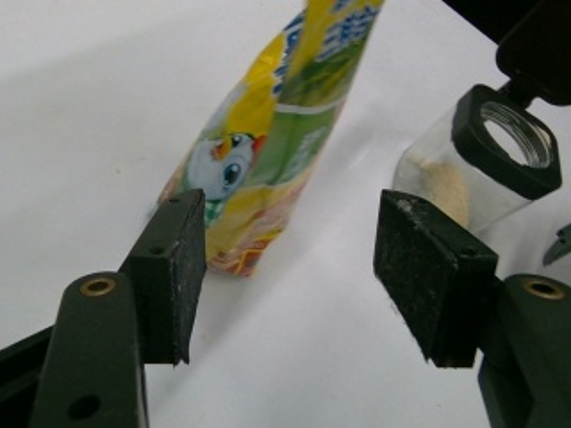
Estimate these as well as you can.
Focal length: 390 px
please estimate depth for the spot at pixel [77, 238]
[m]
Estimated at 0.199 metres.

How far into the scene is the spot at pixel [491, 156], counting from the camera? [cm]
25.0 centimetres.

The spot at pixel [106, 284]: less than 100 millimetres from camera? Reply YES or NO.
YES

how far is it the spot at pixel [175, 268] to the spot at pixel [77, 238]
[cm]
15.4 centimetres or so.

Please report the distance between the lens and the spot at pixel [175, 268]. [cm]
The spot at pixel [175, 268] sits about 7.4 centimetres away.

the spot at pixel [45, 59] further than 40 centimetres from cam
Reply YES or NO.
NO

